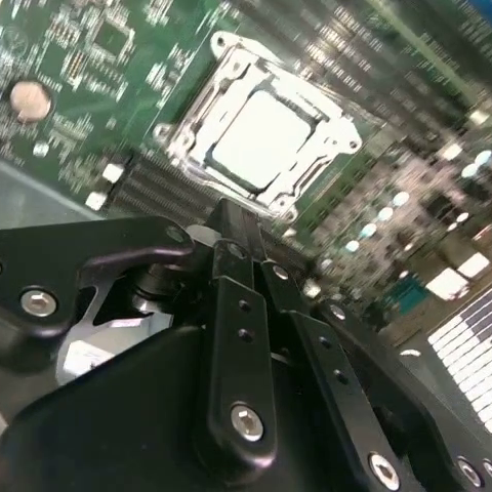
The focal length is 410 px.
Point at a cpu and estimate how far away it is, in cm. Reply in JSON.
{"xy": [264, 138], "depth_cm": 22.5}
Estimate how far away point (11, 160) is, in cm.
23.7
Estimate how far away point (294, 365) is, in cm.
9.3
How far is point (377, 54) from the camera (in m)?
0.208
